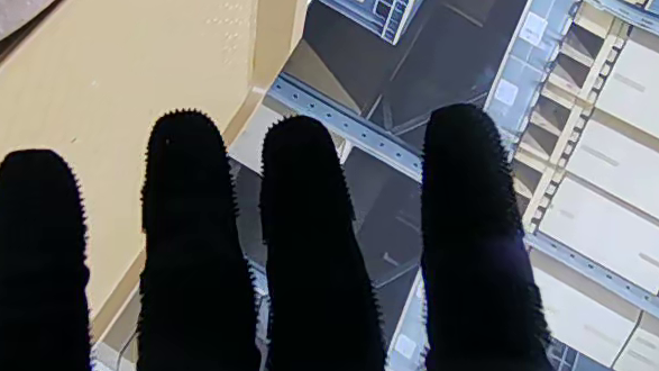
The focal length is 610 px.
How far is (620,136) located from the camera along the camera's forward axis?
625mm

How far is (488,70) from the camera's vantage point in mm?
635

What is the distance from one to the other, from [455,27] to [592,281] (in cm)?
27.4

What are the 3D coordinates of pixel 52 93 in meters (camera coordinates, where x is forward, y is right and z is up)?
(0.228, -0.110, 0.036)

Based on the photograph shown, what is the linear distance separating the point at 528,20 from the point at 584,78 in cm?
7.6

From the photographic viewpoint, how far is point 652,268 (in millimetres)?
619

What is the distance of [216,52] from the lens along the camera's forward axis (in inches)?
14.90

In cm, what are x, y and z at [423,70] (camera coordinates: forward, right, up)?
(63.9, 9.2, 11.8)

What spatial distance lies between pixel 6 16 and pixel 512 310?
0.153 meters

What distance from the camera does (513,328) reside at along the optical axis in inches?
3.92

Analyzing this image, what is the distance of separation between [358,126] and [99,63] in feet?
1.343

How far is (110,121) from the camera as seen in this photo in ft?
0.949

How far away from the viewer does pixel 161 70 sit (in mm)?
314

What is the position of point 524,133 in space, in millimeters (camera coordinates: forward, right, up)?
(629, 185, 52)

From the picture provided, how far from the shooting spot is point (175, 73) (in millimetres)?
332

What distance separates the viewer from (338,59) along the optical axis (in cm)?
64.4

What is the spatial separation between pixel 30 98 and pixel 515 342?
191 mm
